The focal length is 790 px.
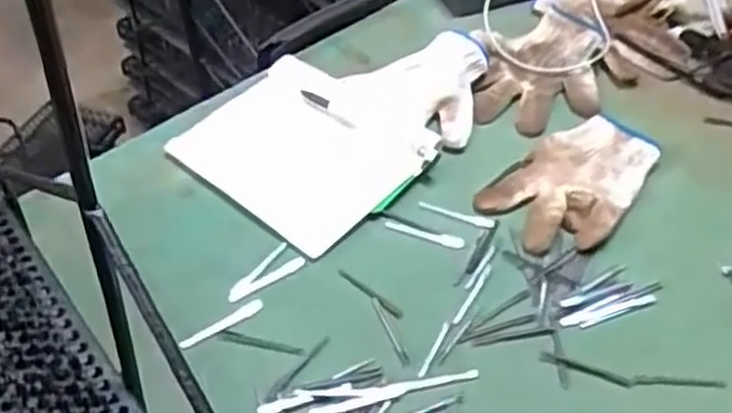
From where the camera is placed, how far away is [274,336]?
1.998ft

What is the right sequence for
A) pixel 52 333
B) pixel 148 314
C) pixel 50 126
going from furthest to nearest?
pixel 50 126 > pixel 52 333 > pixel 148 314

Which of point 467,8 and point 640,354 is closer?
point 640,354

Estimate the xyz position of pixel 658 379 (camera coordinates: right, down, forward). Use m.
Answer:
(0.215, 0.127, 0.582)

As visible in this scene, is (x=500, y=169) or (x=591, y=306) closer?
(x=591, y=306)

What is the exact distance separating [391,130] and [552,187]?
0.521 feet

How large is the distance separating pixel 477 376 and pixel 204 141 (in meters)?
0.351

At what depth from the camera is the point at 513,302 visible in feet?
2.072

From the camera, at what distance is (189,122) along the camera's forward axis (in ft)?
2.560

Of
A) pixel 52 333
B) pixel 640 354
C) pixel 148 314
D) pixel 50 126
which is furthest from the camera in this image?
pixel 50 126

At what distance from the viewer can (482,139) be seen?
2.518ft

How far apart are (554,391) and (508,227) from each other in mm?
162

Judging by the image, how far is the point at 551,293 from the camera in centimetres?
63.6

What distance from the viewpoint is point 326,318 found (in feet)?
2.042

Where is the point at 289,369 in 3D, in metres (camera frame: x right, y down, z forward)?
(-0.056, 0.119, 0.577)

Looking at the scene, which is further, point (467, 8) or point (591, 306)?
point (467, 8)

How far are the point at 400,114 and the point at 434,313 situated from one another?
8.93 inches

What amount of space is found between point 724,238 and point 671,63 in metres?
0.259

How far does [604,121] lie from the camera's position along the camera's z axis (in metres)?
0.764

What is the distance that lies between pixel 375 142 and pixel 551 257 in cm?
19.6

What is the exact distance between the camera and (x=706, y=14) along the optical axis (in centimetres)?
85.8

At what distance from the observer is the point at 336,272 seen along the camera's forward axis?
0.653 metres

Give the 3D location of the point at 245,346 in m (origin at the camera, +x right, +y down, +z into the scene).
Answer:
(-0.091, 0.106, 0.599)
